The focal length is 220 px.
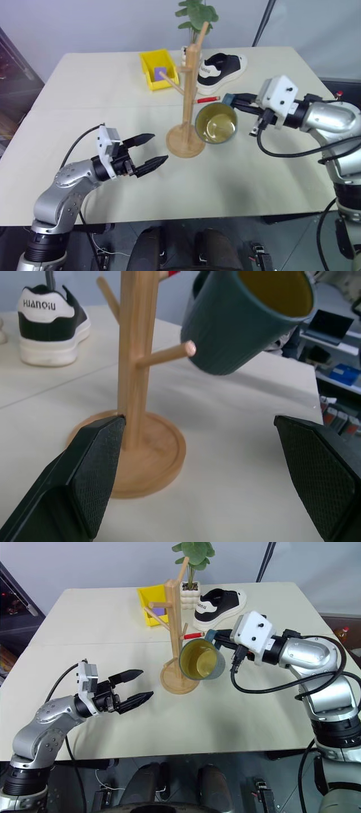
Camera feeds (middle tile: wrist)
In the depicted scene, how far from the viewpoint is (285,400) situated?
429 millimetres

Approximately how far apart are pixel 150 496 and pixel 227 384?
0.290 metres

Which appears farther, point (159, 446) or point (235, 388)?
point (235, 388)

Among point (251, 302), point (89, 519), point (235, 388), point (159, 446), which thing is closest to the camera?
point (89, 519)

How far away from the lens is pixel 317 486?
70 mm

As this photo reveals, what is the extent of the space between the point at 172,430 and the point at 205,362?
9.5cm

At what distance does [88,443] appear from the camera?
0.068m

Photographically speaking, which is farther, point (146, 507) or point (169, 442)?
point (169, 442)

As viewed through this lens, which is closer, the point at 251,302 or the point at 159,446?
the point at 251,302

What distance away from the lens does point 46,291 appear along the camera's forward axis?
0.337 m

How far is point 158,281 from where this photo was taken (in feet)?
0.518

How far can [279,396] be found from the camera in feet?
1.442

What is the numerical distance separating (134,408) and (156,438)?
64 mm

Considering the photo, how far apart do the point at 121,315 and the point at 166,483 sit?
0.500ft

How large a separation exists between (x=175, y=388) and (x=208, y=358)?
0.174m

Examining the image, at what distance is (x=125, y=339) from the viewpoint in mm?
171

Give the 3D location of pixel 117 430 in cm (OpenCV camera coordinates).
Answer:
(-2.6, 0.9, 9.1)

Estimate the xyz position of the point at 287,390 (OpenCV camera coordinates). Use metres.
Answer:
(0.229, -0.036, 0.474)

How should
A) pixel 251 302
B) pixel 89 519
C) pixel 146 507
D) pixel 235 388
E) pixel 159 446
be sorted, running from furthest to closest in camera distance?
pixel 235 388, pixel 159 446, pixel 146 507, pixel 251 302, pixel 89 519

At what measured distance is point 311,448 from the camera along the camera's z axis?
0.246 ft

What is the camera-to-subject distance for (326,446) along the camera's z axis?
68 millimetres

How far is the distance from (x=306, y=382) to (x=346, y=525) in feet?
1.832

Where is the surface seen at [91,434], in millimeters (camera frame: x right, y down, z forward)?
(-29, 9, 72)
